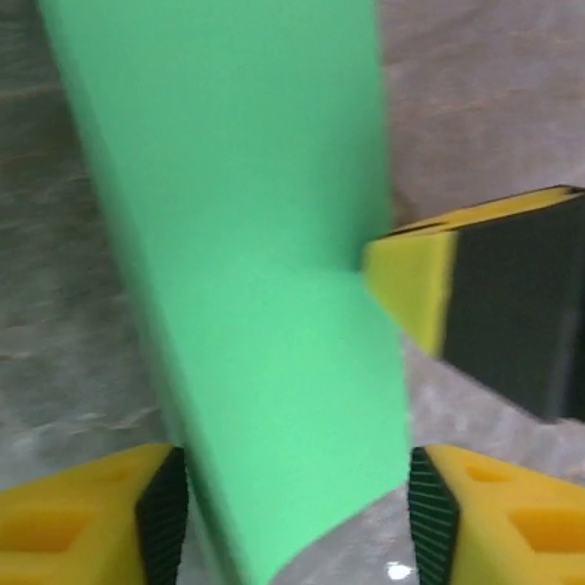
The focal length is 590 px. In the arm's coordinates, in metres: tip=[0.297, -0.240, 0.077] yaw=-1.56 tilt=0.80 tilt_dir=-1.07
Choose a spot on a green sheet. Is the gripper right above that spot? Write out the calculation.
Green sheet: pixel (216, 43)
Going straight down, the gripper lands at: (117, 375)
Gap right in the image ≈ 0.029 m
Gap up in the image ≈ 0.083 m
Image right, in the arm's axes = (cos(yaw), sin(yaw)) = (cos(-1.56), sin(-1.56)) = (0.011, -1.000)
Image up, in the arm's axes = (-sin(yaw), cos(yaw)) = (1.000, 0.011)
Move = gap right × image right + gap up × image up = 0.029 × (0.011, -1.000) + 0.083 × (1.000, 0.011) = (0.083, -0.028) m
Target = tip + move = (0.297, -0.240) + (0.083, -0.028) = (0.380, -0.268) m
Length of the move = √(0.083² + (-0.028)²) = 0.088 m
Lined up (within 0.02 m)? 0.088 ≥ 0.02, so no
